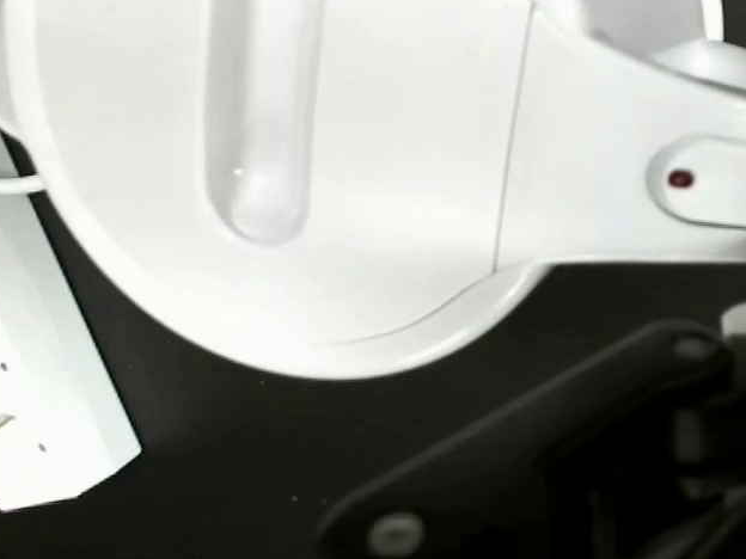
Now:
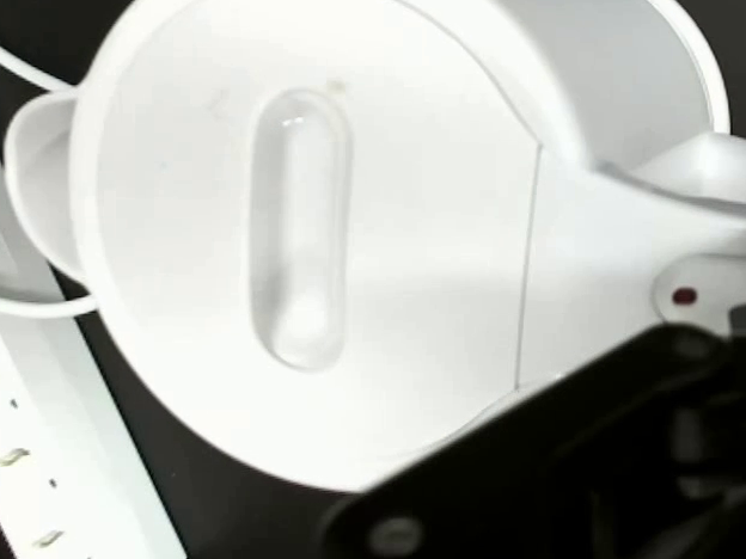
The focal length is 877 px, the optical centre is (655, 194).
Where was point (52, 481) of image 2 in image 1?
[3, 365]
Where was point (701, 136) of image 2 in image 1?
[694, 42]
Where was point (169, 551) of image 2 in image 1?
[123, 442]
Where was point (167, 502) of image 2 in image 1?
[123, 393]
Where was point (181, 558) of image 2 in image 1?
[135, 450]
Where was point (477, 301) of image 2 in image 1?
[454, 175]
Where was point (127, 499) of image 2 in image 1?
[81, 389]
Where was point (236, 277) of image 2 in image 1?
[191, 136]
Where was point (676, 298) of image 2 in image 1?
[671, 180]
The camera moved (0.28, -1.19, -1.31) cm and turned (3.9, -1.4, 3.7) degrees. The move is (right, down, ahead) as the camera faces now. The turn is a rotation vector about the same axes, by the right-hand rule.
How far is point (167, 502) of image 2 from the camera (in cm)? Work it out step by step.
In image 1: (123, 393)
Lens distortion: small
Without the rotation = (123, 393) rotated by (-3.9, 1.4, -3.7) degrees = (158, 487)
Parallax in y = 487 - 502 = -15 px
Pixels from centre = 487 - 194 = 293 px
Depth = (focal length × move down - pixels from centre × move ahead) / parallax = (877 × (-1.19) - 293 × (-1.31)) / (-15) = (-1043.63 - (-383.83)) / (-15) = -659.8 / (-15) = 44.0 cm
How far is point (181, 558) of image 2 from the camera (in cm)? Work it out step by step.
In image 1: (135, 450)
Lens distortion: small
Without the rotation = (135, 450) rotated by (-3.9, 1.4, -3.7) degrees = (171, 545)
Parallax in y = 545 - 558 = -13 px
Pixels from centre = 545 - 194 = 351 px
Depth = (focal length × move down - pixels from centre × move ahead) / parallax = (877 × (-1.19) - 351 × (-1.31)) / (-13) = (-1043.63 - (-459.81)) / (-13) = -583.82 / (-13) = 44.9 cm
